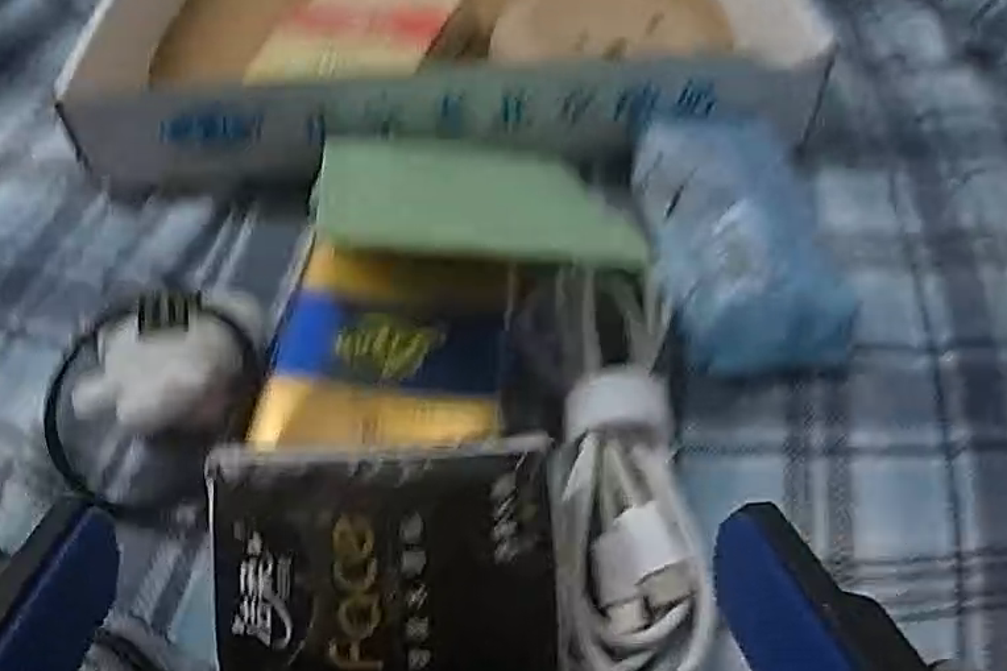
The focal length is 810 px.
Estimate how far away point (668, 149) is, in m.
0.211
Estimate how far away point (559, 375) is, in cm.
18.4
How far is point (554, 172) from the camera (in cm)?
22.7
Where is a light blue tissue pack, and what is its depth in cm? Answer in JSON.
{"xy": [742, 249], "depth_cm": 18.1}
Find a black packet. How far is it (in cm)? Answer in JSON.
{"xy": [393, 572], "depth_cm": 13.5}
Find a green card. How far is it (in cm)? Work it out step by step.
Pixel: (465, 203)
Endpoints: (315, 187), (627, 217)
Span in the image = √((627 - 315)² + (217 - 187)²) = 313 px
Real span ≈ 8.2 cm
Depth = focal length × real span / span in the image = 810 × 8.2 / 313 = 21.2 cm
